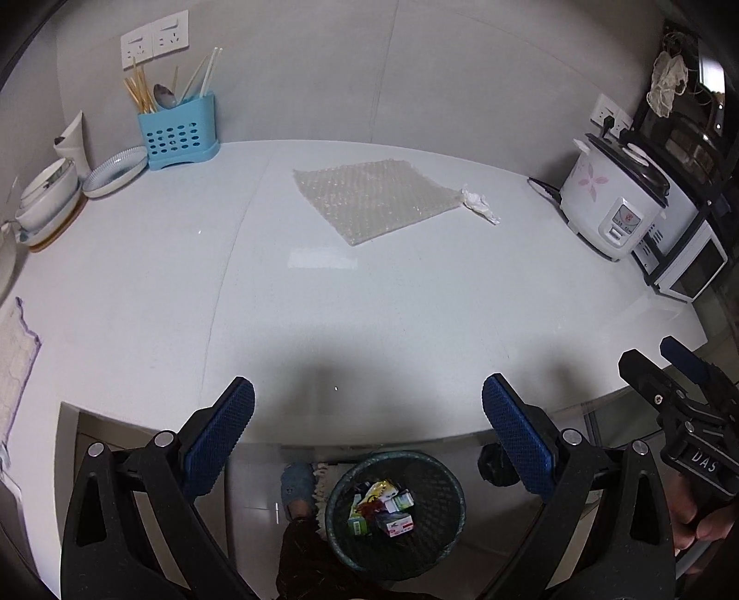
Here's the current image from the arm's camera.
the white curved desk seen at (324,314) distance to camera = 28.1 cm.
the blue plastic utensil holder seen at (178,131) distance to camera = 36.3 cm.
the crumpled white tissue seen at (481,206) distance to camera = 41.8 cm.
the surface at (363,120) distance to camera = 48.3 cm.
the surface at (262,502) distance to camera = 77.0 cm.
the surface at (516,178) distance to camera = 57.1 cm.
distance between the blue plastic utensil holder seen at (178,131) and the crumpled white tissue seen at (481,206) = 55.9 cm.
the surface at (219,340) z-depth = 24.5 cm.
